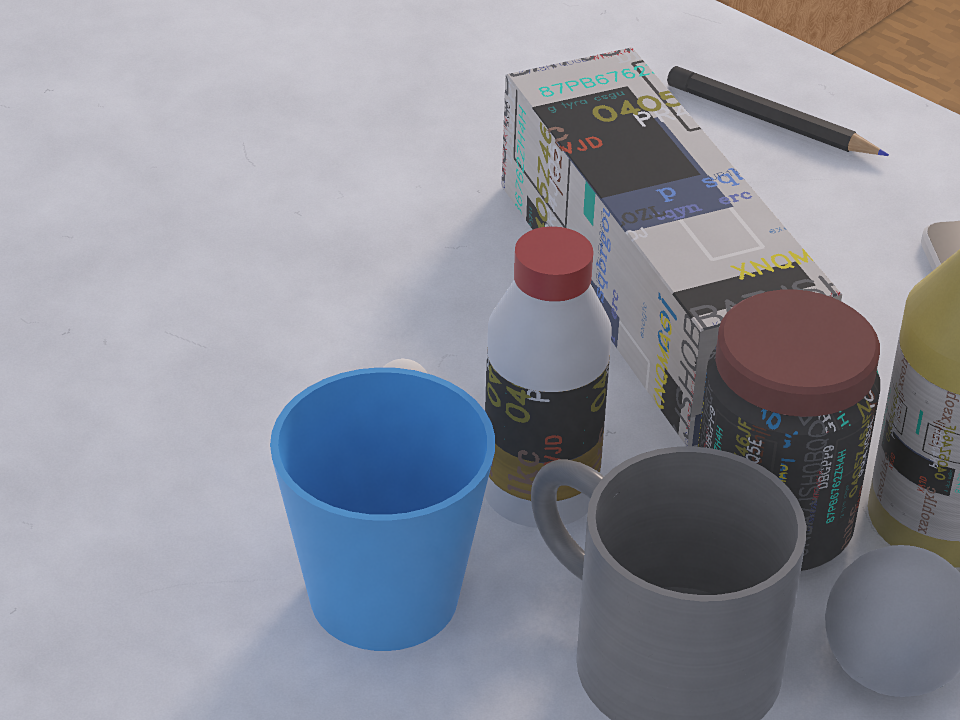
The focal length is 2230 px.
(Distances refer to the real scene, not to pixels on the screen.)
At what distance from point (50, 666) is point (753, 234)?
13.62 inches

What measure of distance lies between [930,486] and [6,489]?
1.235ft

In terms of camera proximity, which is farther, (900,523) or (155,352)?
(155,352)

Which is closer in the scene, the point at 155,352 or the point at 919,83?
the point at 155,352

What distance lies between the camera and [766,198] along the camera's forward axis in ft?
3.57

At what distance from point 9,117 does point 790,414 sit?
47.9 cm

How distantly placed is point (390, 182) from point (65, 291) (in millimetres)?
171

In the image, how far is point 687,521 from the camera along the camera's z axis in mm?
860

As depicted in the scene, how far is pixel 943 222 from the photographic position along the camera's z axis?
106.3 centimetres

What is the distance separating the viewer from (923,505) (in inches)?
34.85

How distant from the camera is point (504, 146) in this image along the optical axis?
107.2 centimetres

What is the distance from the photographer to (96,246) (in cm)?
104.8

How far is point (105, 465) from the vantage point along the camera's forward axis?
36.82 inches

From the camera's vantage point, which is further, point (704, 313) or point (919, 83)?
point (919, 83)

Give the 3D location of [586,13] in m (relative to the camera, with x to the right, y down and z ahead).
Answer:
(0.058, -0.189, 1.213)

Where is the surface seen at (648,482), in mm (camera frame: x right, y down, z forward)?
(64, 46, 842)

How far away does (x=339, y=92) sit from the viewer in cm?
115.0
